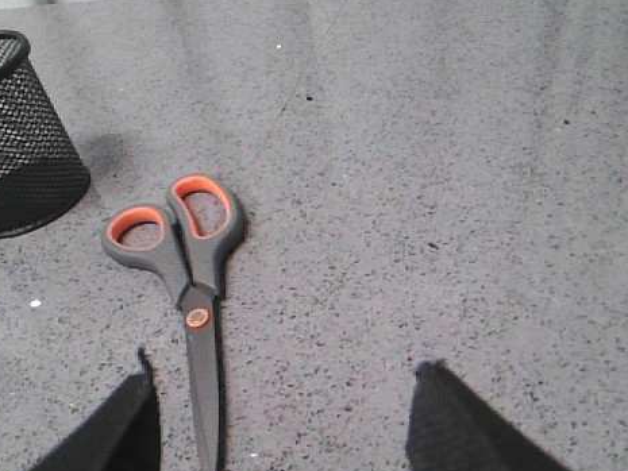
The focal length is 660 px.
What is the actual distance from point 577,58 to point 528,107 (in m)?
0.06

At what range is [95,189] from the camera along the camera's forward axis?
44.0 cm

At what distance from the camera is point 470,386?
10.85 inches

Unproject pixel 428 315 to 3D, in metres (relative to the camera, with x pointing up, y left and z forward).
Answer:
(-0.036, -0.052, 0.308)

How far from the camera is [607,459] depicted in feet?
0.80

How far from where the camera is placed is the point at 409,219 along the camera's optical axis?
360mm

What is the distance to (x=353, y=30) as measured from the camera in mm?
547

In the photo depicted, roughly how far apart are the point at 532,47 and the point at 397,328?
10.45 inches

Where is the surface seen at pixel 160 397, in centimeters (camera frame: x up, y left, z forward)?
(-7.3, 7.0, 29.9)

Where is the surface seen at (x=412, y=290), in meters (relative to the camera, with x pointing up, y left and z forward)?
(-0.026, -0.047, 0.321)

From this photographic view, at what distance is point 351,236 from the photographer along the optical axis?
0.36 meters

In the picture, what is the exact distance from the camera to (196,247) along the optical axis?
0.36 m

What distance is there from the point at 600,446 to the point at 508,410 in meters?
0.03

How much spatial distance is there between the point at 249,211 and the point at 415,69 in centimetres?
17.6

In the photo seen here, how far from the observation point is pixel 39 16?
70.4 cm

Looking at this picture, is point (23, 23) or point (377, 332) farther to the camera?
point (23, 23)

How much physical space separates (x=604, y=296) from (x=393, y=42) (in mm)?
288

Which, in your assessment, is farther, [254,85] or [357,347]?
[254,85]

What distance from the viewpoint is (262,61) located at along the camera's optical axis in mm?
536

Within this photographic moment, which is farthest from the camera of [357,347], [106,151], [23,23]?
[23,23]

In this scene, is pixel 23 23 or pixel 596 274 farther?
pixel 23 23

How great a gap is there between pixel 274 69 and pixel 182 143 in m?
0.11

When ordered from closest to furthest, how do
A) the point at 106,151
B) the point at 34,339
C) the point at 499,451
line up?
the point at 499,451, the point at 34,339, the point at 106,151
